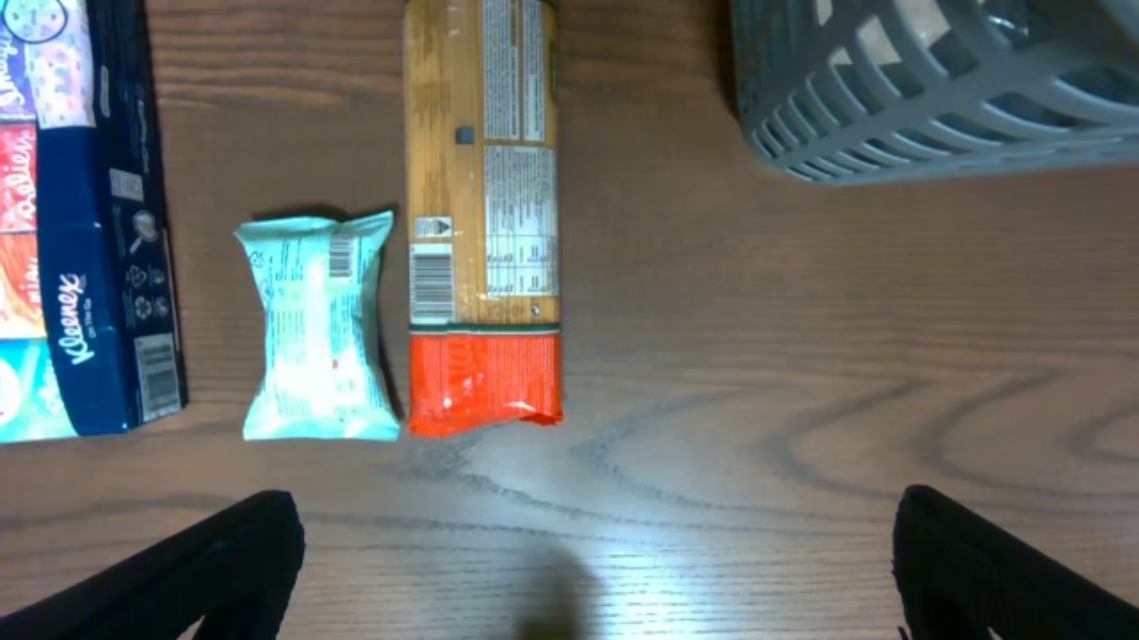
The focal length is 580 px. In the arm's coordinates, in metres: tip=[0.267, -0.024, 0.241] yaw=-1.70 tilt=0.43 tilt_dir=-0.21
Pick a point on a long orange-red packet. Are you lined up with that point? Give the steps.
Long orange-red packet: pixel (481, 43)
Where the gripper would land: (555, 368)
Gap right in the image: about -0.040 m
Gap up in the image: about 0.170 m
Image right, in the arm's axes = (cos(yaw), sin(yaw)) = (cos(-1.70), sin(-1.70)) = (-0.129, -0.992)
Image up, in the arm's axes = (-sin(yaw), cos(yaw)) = (0.992, -0.129)
Move = gap right * image right + gap up * image up = -0.040 * (-0.129, -0.992) + 0.170 * (0.992, -0.129) = (0.174, 0.018) m
Goal = tip + move = (0.267, -0.024) + (0.174, 0.018) = (0.441, -0.006) m
Distance to move = sqrt(0.174^2 + 0.018^2) = 0.175 m
Lined up (within 0.02 m)? 0.175 >= 0.02, so no
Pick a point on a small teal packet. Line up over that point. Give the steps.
Small teal packet: pixel (314, 255)
Where the gripper would land: (555, 368)
Gap right in the image: about -0.129 m
Gap up in the image: about 0.060 m
Image right, in the arm's axes = (cos(yaw), sin(yaw)) = (cos(-1.70), sin(-1.70)) = (-0.129, -0.992)
Image up, in the arm's axes = (-sin(yaw), cos(yaw)) = (0.992, -0.129)
Move = gap right * image right + gap up * image up = -0.129 * (-0.129, -0.992) + 0.060 * (0.992, -0.129) = (0.076, 0.120) m
Goal = tip + move = (0.267, -0.024) + (0.076, 0.120) = (0.343, 0.096) m
Distance to move = sqrt(0.076^2 + 0.120^2) = 0.142 m
Lined up already (within 0.02 m)? 0.142 >= 0.02, so no
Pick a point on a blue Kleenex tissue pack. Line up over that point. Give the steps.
Blue Kleenex tissue pack: pixel (93, 372)
Where the gripper would land: (555, 368)
Gap right in the image: about -0.233 m
Gap up in the image: about -0.002 m
Image right, in the arm's axes = (cos(yaw), sin(yaw)) = (cos(-1.70), sin(-1.70)) = (-0.129, -0.992)
Image up, in the arm's axes = (-sin(yaw), cos(yaw)) = (0.992, -0.129)
Move = gap right * image right + gap up * image up = -0.233 * (-0.129, -0.992) + (-0.002) * (0.992, -0.129) = (0.028, 0.231) m
Goal = tip + move = (0.267, -0.024) + (0.028, 0.231) = (0.295, 0.207) m
Distance to move = sqrt(0.028^2 + 0.231^2) = 0.233 m
Lined up already (within 0.02 m)? 0.233 >= 0.02, so no
